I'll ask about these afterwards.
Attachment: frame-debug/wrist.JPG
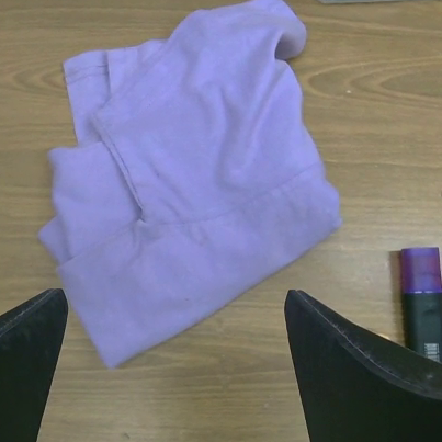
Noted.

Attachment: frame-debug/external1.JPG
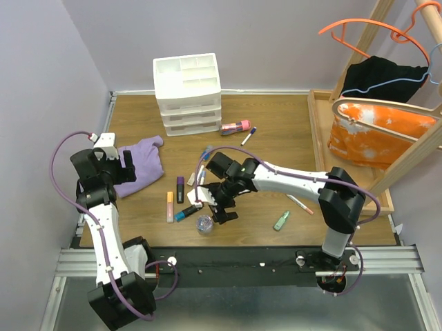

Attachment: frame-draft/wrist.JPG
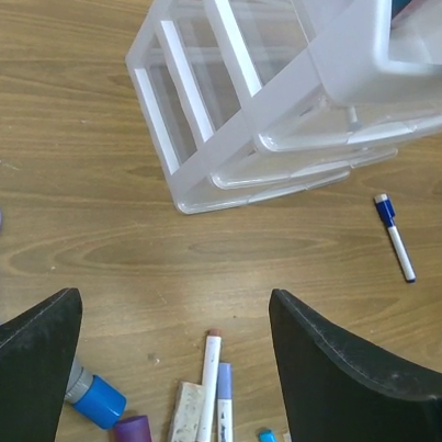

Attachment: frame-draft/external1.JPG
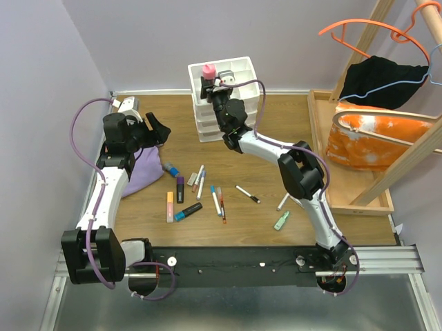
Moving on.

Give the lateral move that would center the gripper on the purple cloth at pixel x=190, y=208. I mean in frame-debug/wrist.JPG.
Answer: 5 mm right
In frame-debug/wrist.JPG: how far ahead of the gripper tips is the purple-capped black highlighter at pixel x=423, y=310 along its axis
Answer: 73 mm
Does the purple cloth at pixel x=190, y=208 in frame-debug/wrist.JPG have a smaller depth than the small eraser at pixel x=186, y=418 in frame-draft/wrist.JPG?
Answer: yes
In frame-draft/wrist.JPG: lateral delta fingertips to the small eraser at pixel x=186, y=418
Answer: 2 mm right
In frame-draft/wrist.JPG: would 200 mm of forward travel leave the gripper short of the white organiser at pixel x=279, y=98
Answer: no
